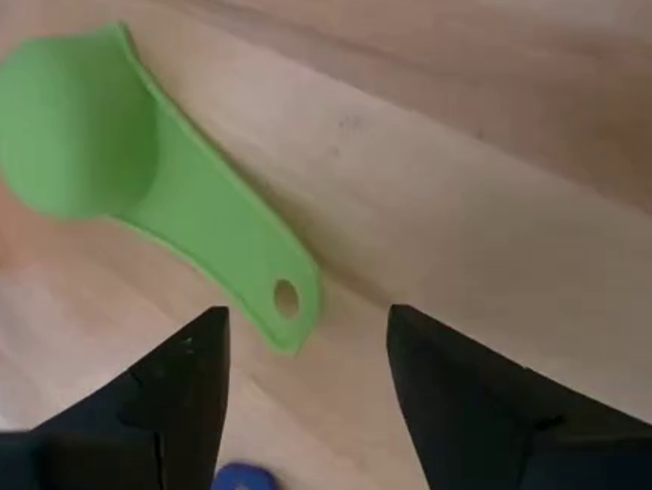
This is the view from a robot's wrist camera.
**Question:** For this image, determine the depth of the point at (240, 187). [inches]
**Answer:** around 5.5 inches

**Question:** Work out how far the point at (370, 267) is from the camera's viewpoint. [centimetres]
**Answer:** around 13.3 centimetres

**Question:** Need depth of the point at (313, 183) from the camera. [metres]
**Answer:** around 0.136 metres

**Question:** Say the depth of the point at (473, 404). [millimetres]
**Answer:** around 76 millimetres

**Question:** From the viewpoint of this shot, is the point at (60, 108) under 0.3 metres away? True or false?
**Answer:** true

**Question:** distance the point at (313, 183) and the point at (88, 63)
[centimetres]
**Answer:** around 7.8 centimetres

